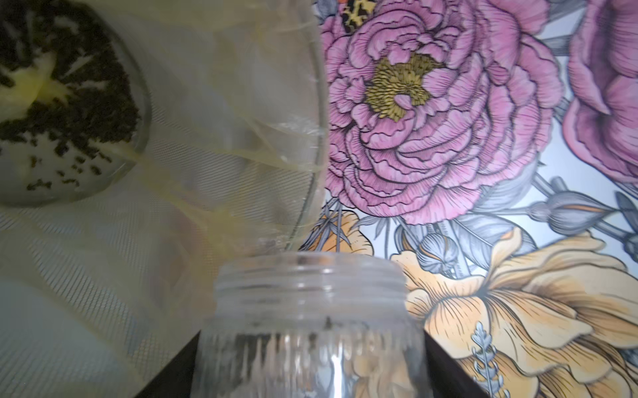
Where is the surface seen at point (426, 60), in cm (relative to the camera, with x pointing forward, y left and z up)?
(31.2, -15.9, 19.3)

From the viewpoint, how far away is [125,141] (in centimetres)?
31.2

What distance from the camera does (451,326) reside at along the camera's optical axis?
0.301 metres

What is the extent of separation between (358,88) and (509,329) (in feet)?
1.202

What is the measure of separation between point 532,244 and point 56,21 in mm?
574

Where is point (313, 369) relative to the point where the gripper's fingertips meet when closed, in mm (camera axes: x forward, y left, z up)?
(-36, 1, 10)

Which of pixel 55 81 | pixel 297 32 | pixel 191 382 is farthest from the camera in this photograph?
pixel 55 81

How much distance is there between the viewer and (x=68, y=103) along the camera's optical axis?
0.254 meters

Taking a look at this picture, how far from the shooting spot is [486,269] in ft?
0.946

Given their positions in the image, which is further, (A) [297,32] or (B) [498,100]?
(B) [498,100]

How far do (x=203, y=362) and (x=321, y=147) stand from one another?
7.38 inches

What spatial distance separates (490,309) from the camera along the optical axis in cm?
28.7

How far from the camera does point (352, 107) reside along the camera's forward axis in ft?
1.136

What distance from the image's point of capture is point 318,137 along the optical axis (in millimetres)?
213

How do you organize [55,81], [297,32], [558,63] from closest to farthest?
[297,32]
[55,81]
[558,63]

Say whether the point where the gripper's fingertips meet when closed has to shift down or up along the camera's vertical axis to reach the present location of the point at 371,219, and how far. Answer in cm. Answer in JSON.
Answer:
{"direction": "up", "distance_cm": 3.5}

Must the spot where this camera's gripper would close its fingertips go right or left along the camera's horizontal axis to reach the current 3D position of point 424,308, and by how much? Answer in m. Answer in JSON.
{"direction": "right", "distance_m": 0.155}

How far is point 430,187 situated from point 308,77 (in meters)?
0.227

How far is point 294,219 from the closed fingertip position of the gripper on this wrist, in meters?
0.162

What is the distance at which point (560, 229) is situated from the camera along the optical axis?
0.864ft

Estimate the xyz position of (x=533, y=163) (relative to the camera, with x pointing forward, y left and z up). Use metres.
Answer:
(0.272, -0.269, 0.051)

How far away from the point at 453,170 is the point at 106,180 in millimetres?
470

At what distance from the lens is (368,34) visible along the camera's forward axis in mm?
339

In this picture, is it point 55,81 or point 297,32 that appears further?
point 55,81

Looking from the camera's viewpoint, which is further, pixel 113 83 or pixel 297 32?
pixel 113 83

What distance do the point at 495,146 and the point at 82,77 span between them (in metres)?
0.503

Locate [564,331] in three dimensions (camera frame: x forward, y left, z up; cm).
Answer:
(26.2, -29.5, -13.4)
